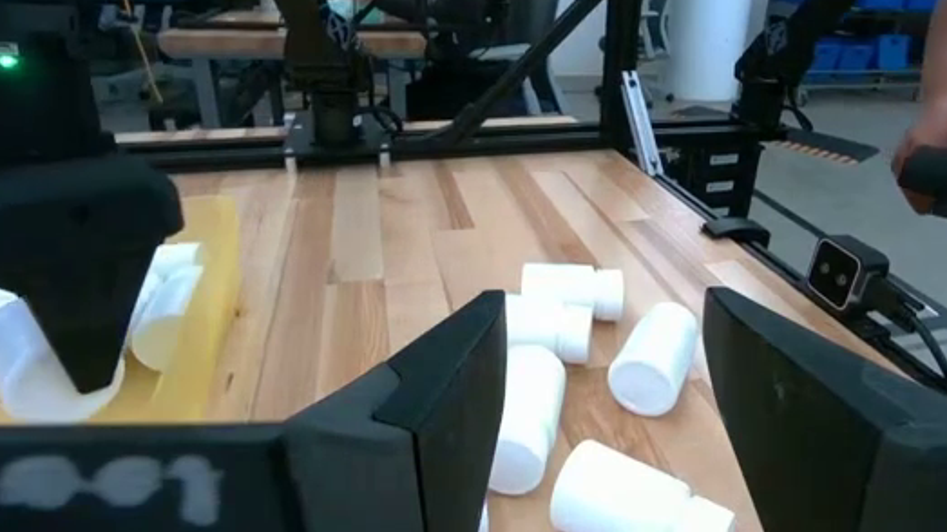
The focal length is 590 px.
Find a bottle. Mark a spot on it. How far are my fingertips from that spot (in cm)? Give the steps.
Where the fingertips would meet: at (613, 316), depth: about 11.0 cm
Bottle: at (567, 283), depth: about 40.5 cm
Forward = object depth - fingertip depth = 40.5 - 11.0 = 29.5 cm
Right of the fingertips: about -0.4 cm
Down from the fingertips: about 2.9 cm
Straight-line distance = sqrt(forward^2 + right^2 + down^2) = sqrt(29.5^2 + (-0.4)^2 + 2.9^2) = 29.6 cm
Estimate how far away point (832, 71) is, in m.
3.875
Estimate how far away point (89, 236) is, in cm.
19.3
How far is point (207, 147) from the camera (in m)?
0.709
